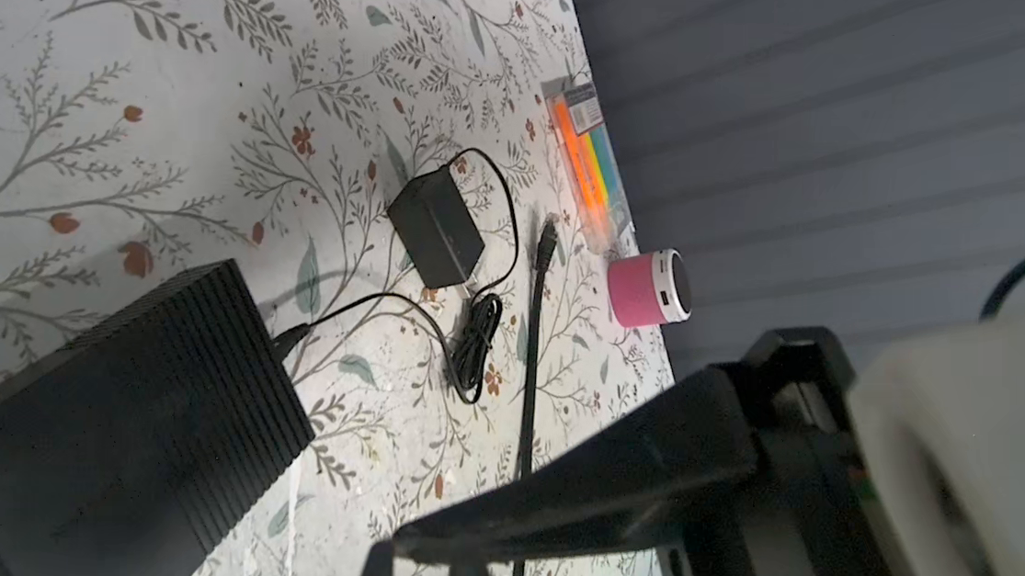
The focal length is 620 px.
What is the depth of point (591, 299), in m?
0.531
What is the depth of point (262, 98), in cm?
26.2
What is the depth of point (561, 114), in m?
0.537
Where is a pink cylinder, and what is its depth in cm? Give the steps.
Position in the image: (644, 280)
Opposite edges: (609, 297), (687, 282)
Size in pixels = √((687 − 609)² + (297 − 282)²) = 79 px
True size ≈ 6.8 cm
Distance from the camera = focal length × true size ÷ size in pixels = 620 × 6.8 ÷ 79 = 53.4 cm
